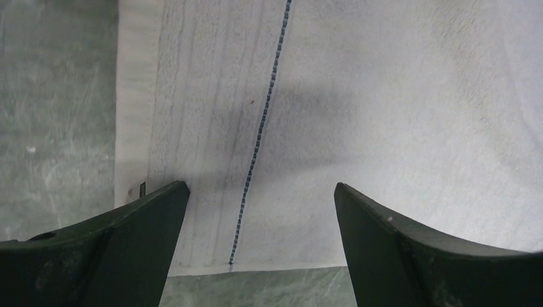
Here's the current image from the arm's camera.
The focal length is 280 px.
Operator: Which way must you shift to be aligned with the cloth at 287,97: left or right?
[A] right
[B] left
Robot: A
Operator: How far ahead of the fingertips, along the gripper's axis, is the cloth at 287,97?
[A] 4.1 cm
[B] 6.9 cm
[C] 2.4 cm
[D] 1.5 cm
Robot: A
